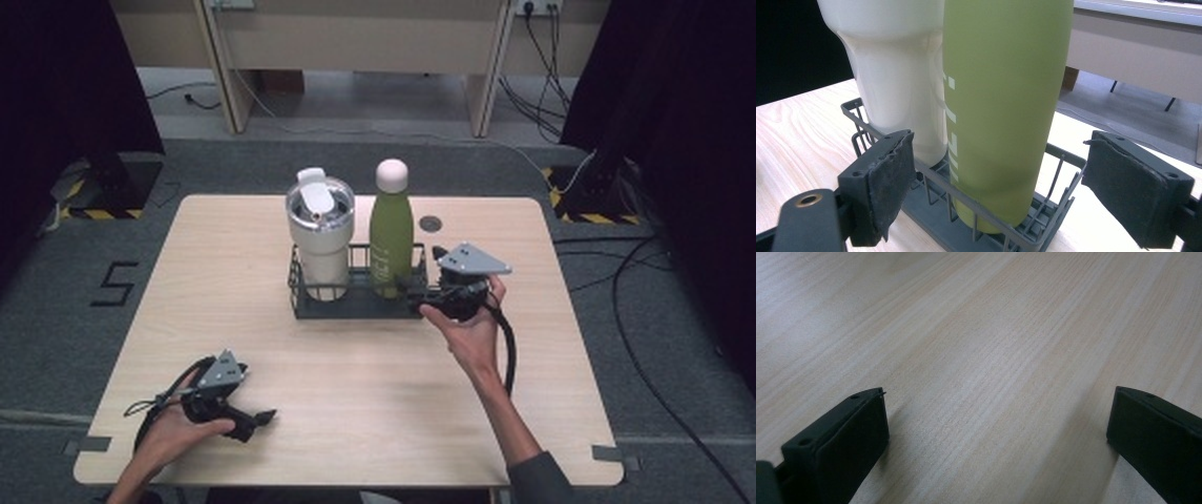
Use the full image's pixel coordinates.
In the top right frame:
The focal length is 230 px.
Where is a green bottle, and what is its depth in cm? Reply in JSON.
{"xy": [1003, 105], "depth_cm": 11.4}
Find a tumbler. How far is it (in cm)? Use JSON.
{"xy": [893, 67], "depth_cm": 17.0}
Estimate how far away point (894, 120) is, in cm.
19.7
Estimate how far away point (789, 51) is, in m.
0.635
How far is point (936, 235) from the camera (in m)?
0.220
